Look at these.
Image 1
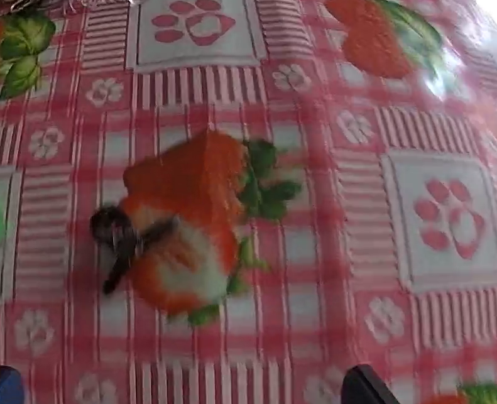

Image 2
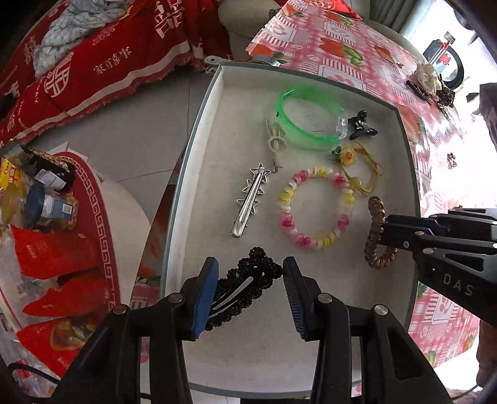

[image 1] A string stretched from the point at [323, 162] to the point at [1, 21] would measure 22.8 cm.
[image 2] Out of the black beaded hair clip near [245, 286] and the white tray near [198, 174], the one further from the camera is the white tray.
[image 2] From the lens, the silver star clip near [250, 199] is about 14.8 cm away.
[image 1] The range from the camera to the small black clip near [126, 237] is 14.9 cm.
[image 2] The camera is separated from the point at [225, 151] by 16.4 cm.
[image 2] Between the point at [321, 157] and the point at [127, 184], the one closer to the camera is the point at [321, 157].
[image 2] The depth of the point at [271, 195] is 15.6 cm.
